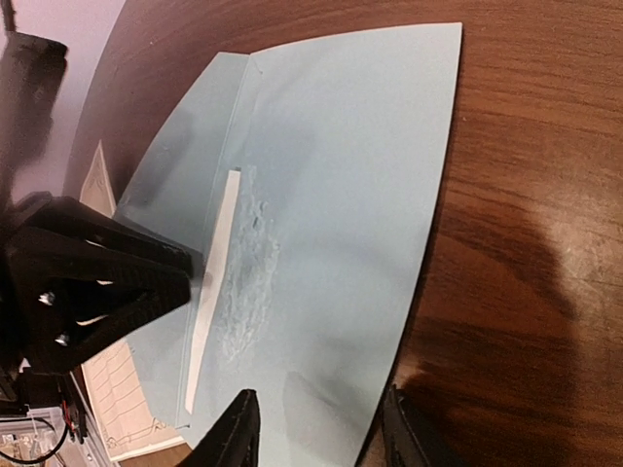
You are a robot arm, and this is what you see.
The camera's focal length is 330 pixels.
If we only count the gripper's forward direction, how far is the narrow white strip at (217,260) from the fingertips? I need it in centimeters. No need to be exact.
7
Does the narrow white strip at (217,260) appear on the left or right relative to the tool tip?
left
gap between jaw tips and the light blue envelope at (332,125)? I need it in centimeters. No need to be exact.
10
